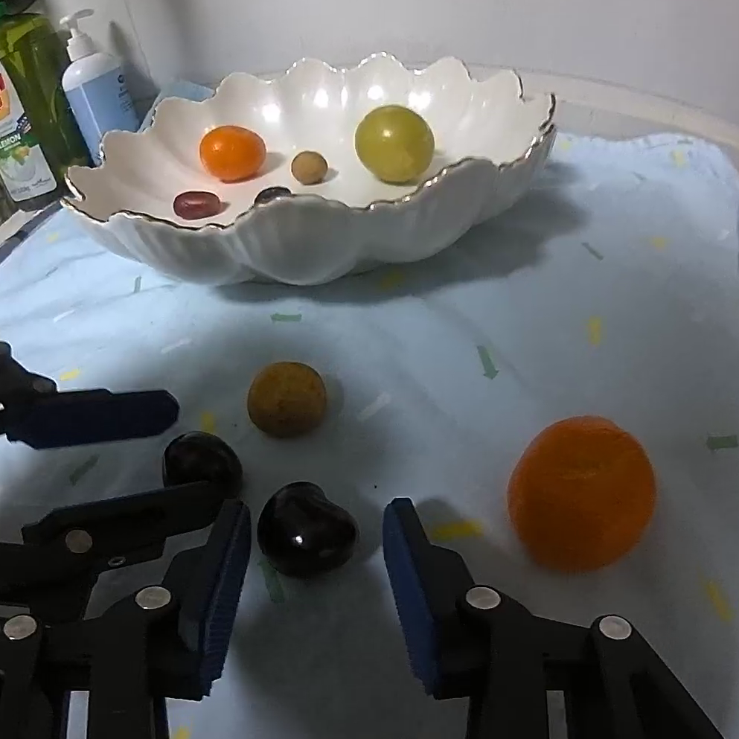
Input: Which horizontal direction in the camera image points from the orange fruit seen at (584,484) toward the dish soap bottle seen at (92,81): right or left?
Output: left
Input: From the camera's viewpoint, should the black fruit seen at (307,534) be moved right or left to close the sideways gap to the dish soap bottle seen at (92,81)?
Output: left
Input: After a horizontal flip of the image, would the orange fruit seen at (584,484) sit on the right side of the black fruit seen at (307,534)?
Output: no
Input: If the camera focused exactly on the dish soap bottle seen at (92,81), would the orange fruit seen at (584,484) be blurred because it lies behind the focus or in front of the focus?
Output: in front of the focus
Input: If the gripper always grabs whichever remaining object is closest to the camera, would it grab the dish soap bottle seen at (92,81) earlier than the black fruit seen at (307,534)?
Output: no
